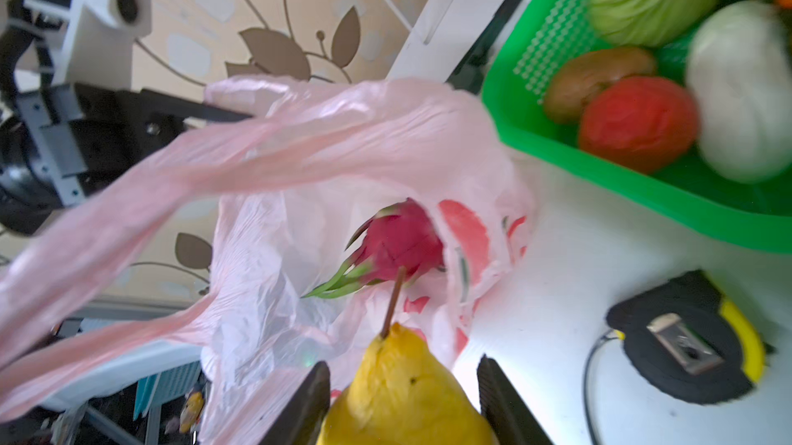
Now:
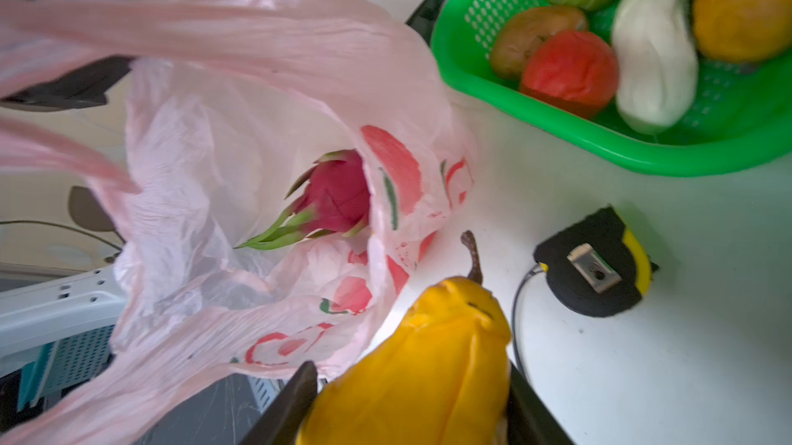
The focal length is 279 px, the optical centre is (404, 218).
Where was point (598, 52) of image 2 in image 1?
[670, 99]
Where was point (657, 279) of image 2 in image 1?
[775, 364]
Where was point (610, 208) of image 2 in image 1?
[700, 271]
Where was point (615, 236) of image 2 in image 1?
[710, 307]
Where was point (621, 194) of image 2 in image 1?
[714, 251]
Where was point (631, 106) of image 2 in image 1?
[718, 152]
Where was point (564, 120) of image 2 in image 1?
[633, 182]
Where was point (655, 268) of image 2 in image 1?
[770, 350]
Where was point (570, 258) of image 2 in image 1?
[652, 328]
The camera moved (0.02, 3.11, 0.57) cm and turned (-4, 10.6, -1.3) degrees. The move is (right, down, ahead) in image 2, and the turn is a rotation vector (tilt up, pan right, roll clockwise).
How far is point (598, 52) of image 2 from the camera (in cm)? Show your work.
In image 1: (670, 99)
Lens distortion: small, but non-square pixels can throw off triangulation
Estimated depth ≈ 21.3 cm
